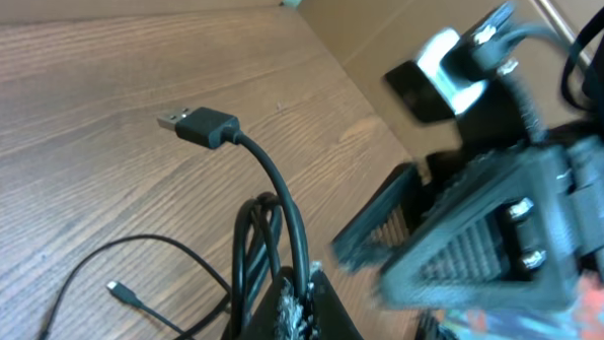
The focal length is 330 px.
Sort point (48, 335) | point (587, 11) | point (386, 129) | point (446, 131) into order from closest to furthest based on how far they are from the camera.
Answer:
point (48, 335) → point (587, 11) → point (446, 131) → point (386, 129)

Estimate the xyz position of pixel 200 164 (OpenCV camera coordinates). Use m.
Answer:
(-0.150, -0.008, 0.489)

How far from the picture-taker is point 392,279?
0.13 meters

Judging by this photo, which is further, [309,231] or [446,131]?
[446,131]

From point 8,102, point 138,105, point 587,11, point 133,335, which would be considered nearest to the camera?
point 133,335

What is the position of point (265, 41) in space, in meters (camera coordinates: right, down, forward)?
(-0.085, -0.296, 0.756)

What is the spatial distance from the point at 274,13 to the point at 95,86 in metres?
0.53

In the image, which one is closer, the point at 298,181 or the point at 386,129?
the point at 298,181

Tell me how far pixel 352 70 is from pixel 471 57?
2.665 ft

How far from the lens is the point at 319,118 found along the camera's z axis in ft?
2.44

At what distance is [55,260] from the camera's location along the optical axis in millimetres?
329

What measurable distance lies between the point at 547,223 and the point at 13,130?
477mm

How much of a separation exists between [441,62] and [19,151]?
42.0cm

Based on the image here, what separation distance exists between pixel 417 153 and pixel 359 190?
0.32m

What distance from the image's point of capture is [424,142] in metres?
0.91

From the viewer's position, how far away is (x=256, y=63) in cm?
69.4

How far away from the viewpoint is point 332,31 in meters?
0.91

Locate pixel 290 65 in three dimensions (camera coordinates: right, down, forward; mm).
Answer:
(-27, -245, 773)

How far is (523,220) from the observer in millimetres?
132

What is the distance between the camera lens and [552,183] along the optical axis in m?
0.13

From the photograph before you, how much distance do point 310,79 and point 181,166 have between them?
436mm

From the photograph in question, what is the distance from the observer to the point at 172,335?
362 millimetres

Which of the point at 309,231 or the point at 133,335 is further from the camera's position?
the point at 309,231
